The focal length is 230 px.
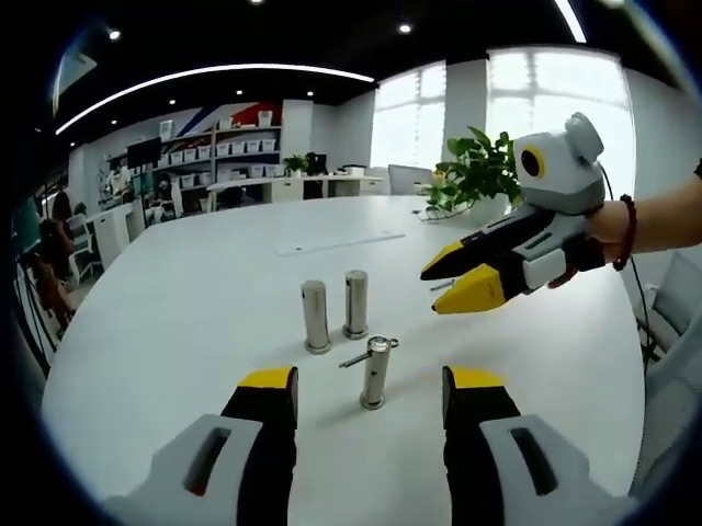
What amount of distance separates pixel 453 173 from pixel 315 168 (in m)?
3.24

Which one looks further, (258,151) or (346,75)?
(258,151)

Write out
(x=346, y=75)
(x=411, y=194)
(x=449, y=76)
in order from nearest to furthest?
(x=411, y=194)
(x=449, y=76)
(x=346, y=75)

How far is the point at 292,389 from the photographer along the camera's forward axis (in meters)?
0.09

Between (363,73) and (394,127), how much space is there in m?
1.55

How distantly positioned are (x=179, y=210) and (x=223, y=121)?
2.23 metres

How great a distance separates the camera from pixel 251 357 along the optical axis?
183 mm

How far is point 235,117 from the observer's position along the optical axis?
3896 mm

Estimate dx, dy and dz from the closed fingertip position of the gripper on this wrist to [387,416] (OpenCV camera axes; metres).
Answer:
(0.013, 0.050, 0.028)

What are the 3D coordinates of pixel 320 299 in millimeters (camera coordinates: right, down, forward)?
(-35, 26, 182)

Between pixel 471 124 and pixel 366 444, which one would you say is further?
pixel 471 124

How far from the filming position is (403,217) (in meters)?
0.74

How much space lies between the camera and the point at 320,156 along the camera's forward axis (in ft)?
11.87

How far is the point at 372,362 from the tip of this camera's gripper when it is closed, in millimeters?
14

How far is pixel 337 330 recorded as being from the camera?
0.23 m

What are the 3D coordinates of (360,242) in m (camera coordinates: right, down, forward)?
(-0.009, -0.052, 0.487)

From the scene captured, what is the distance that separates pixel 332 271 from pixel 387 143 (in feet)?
13.98

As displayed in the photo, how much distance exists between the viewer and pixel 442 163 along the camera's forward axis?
765mm

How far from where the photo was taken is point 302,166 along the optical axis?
3.16m

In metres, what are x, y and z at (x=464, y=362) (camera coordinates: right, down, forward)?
(0.094, 0.090, 0.193)

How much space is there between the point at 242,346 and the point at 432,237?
1.592 ft

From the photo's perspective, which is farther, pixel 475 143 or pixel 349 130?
pixel 349 130

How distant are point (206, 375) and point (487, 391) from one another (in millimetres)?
210

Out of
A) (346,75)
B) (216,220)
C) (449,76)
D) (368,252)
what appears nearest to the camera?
(368,252)

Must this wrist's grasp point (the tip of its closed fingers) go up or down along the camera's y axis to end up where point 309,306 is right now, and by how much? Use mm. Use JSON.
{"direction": "up", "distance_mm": 27}

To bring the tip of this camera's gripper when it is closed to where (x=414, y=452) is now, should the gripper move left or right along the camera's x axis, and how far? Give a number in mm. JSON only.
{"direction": "right", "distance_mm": 29}

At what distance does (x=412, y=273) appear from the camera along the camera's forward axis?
14.26 inches
